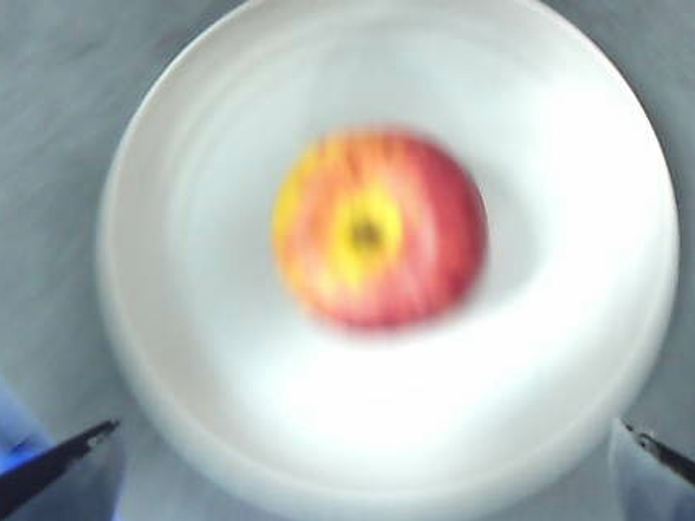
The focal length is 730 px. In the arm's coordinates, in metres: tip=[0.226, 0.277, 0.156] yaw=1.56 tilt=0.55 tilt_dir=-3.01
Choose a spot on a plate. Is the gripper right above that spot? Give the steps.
Plate: pixel (420, 427)
Where the gripper would land: (410, 433)
Gap right in the image ≈ 0.004 m
Gap up in the image ≈ 0.003 m
Image right, in the arm's axes = (cos(yaw), sin(yaw)) = (cos(1.56), sin(1.56)) = (0.011, 1.000)
Image up, in the arm's axes = (-sin(yaw), cos(yaw)) = (-1.000, 0.011)
Move = gap right * image right + gap up * image up = 0.004 * (0.011, 1.000) + 0.003 * (-1.000, 0.011) = (-0.003, 0.004) m
Goal = tip + move = (0.226, 0.277) + (-0.003, 0.004) = (0.223, 0.281) m
Length of the move = sqrt((-0.003)^2 + 0.004^2) = 0.005 m
Lined up (within 0.02 m)? 0.005 < 0.02, so yes
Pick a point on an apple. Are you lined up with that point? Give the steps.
Apple: pixel (379, 218)
Where the gripper would land: (410, 433)
Gap right in the image ≈ -0.008 m
Gap up in the image ≈ 0.064 m
Image right, in the arm's axes = (cos(yaw), sin(yaw)) = (cos(1.56), sin(1.56)) = (0.011, 1.000)
Image up, in the arm's axes = (-sin(yaw), cos(yaw)) = (-1.000, 0.011)
Move = gap right * image right + gap up * image up = -0.008 * (0.011, 1.000) + 0.064 * (-1.000, 0.011) = (-0.064, -0.007) m
Goal = tip + move = (0.226, 0.277) + (-0.064, -0.007) = (0.162, 0.270) m
Length of the move = sqrt((-0.064)^2 + (-0.007)^2) = 0.064 m
Lined up (within 0.02 m)? 0.064 >= 0.02, so no
